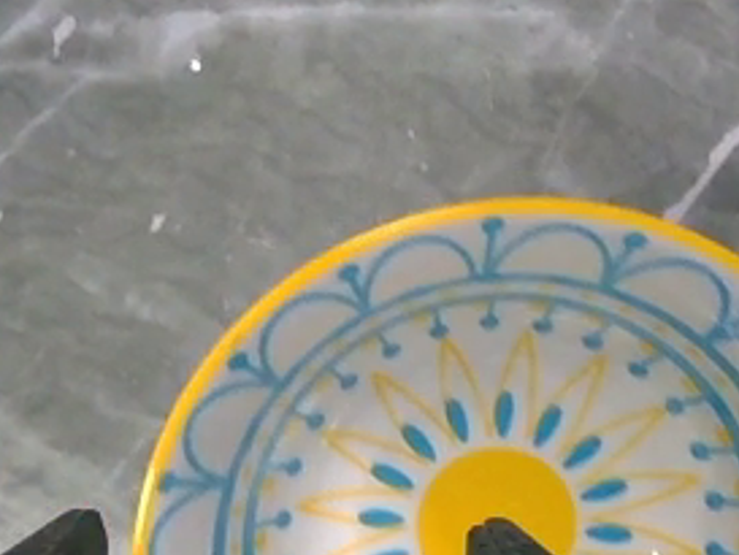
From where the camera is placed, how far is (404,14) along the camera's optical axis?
0.240 m

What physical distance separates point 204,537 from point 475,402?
6.1 centimetres

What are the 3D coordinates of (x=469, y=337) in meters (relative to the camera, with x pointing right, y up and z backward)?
(0.019, -0.012, -0.201)

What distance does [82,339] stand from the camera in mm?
243

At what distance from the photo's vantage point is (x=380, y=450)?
8.14 inches

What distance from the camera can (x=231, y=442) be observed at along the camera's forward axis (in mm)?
175

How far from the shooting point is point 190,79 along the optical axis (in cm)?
24.4

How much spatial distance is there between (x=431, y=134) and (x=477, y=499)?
0.265ft

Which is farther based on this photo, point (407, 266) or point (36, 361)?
point (36, 361)

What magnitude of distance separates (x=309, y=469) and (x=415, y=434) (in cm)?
2.2

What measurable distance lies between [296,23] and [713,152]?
94 mm

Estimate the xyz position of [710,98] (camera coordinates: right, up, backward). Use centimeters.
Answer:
(7.2, 3.7, -23.3)

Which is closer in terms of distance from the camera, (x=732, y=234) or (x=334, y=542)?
(x=334, y=542)

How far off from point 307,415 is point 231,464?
0.074ft

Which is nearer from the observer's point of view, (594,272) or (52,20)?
(594,272)

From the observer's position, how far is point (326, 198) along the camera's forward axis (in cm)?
23.9

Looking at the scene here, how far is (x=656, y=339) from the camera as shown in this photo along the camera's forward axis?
0.187 m

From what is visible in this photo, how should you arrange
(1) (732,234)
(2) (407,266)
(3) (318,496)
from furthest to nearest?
(1) (732,234) > (3) (318,496) > (2) (407,266)

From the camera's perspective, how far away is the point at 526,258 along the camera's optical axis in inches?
6.76

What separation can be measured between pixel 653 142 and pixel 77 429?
14.3 centimetres

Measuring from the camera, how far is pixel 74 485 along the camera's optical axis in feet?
0.790

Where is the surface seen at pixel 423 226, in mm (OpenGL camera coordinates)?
(8, 7, -162)

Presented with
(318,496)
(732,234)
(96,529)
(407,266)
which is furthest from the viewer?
(732,234)
